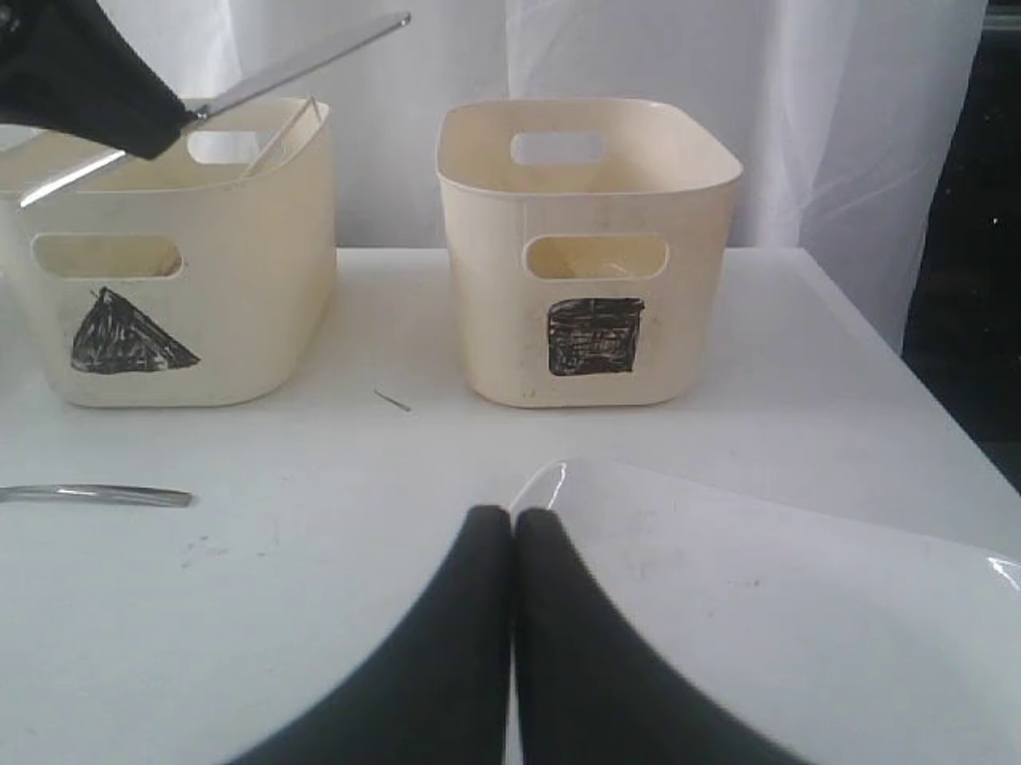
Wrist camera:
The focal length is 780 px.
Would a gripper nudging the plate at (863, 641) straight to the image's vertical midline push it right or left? left
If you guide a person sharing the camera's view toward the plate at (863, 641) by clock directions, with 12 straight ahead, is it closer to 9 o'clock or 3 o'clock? 3 o'clock
